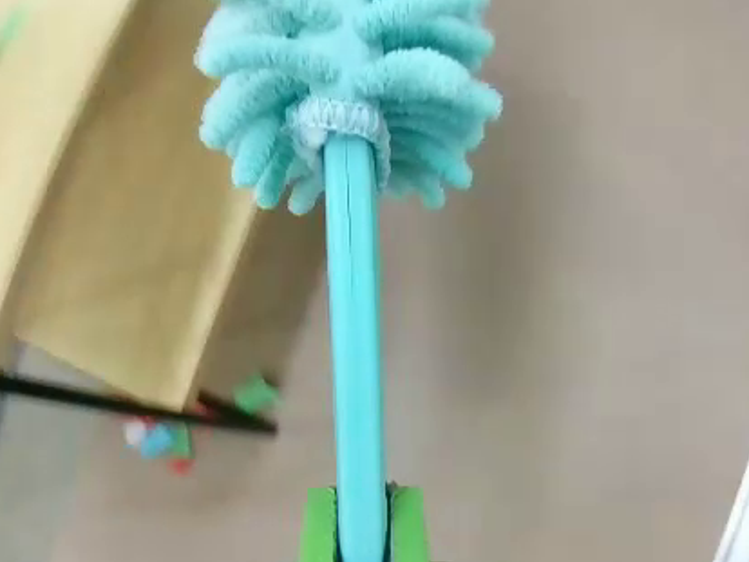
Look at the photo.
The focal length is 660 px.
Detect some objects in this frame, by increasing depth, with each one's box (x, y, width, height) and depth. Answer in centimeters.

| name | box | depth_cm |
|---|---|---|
| green paper scrap | [233, 376, 47, 40] | 60.6 |
| green paper scrap | [170, 423, 24, 36] | 62.2 |
| blue paper scrap | [139, 425, 36, 34] | 63.1 |

